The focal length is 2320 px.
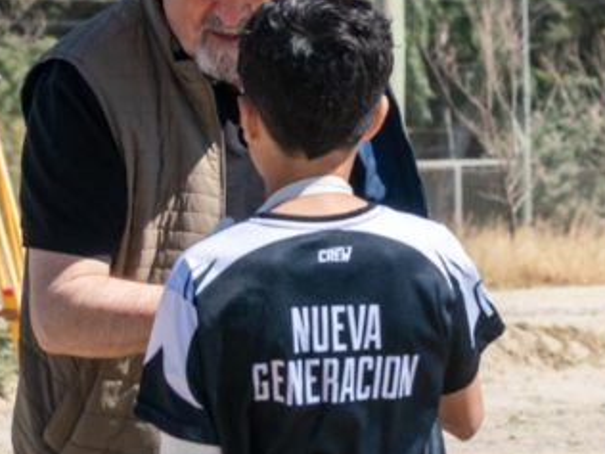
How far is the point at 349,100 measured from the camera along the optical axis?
11.3 ft

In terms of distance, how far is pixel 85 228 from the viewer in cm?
410

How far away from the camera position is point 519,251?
20.9 metres

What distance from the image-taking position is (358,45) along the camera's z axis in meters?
3.43

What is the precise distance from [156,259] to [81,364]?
235 mm

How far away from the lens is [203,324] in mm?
3351

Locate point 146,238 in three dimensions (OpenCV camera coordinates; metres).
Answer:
(-0.28, 0.02, 4.22)

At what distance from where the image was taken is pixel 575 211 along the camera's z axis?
27737 mm

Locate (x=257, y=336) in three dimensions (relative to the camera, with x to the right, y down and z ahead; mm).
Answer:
(-64, 157, 3338)

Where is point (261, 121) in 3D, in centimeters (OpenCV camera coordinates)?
(-6, -16, 350)

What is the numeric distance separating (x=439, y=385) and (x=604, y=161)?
26.1 metres

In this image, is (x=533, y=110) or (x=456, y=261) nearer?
(x=456, y=261)

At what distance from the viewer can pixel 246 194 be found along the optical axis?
4351 mm

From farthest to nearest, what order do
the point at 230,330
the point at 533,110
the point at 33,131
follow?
the point at 533,110 > the point at 33,131 > the point at 230,330

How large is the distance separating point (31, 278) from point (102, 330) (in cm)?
19

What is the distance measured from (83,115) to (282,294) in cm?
91

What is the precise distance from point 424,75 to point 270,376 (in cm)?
3132

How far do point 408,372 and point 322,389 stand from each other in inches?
5.6

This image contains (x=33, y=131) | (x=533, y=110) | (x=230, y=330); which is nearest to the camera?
(x=230, y=330)

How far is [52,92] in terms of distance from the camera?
4162mm

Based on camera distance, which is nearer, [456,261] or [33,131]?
[456,261]

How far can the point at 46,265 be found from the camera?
13.5ft
